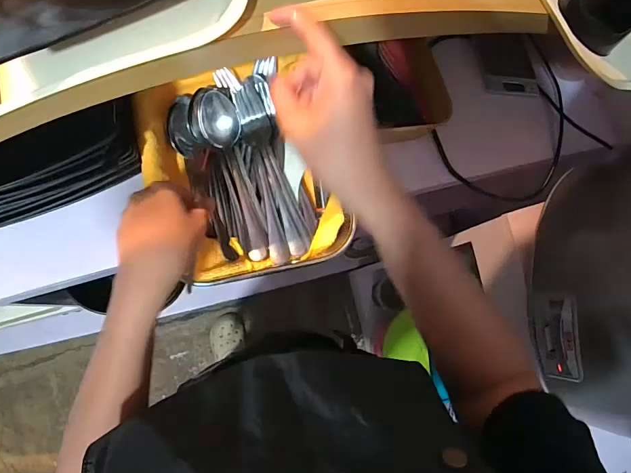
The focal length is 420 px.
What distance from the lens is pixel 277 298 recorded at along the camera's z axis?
1.331 metres

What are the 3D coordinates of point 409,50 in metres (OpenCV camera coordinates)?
(0.133, -0.239, 0.495)

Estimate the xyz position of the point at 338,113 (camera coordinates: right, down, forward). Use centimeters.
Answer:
(1.7, -7.8, 25.8)

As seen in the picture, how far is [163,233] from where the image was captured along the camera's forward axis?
313 millimetres

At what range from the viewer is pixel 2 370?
1.146 m

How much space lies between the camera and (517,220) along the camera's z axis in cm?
50.3

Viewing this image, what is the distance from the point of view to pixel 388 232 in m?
0.283

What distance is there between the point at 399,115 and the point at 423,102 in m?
0.036

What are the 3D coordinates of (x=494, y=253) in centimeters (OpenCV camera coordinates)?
(25.7, 1.9, 55.1)

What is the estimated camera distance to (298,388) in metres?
0.250

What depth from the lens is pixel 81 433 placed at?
274 millimetres

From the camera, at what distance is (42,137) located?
0.435 metres

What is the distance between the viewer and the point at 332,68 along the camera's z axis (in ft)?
0.827
